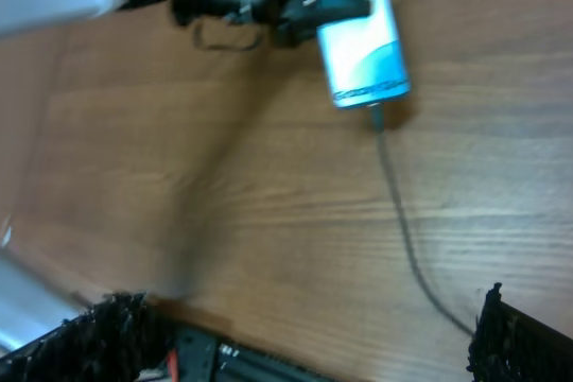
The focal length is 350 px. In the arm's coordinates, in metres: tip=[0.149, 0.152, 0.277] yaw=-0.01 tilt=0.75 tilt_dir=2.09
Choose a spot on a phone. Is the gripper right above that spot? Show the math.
Phone: pixel (362, 53)
Going straight down, the gripper lands at: (435, 275)
Gap right in the picture: about -0.048 m
Gap up in the picture: about 0.218 m
Picture right, in the arm's axes = (cos(yaw), sin(yaw)) = (cos(-0.01), sin(-0.01)) = (1.000, -0.010)
Picture up, in the arm's axes = (-sin(yaw), cos(yaw)) = (0.010, 1.000)
Move = gap right * picture right + gap up * picture up = -0.048 * (1.000, -0.010) + 0.218 * (0.010, 1.000) = (-0.046, 0.218) m
New position = tip + move = (0.149, 0.152) + (-0.046, 0.218) = (0.103, 0.370) m
Distance to move = sqrt((-0.046)^2 + 0.218^2) = 0.223 m
Lined up (within 0.02 m)? 0.223 >= 0.02, so no
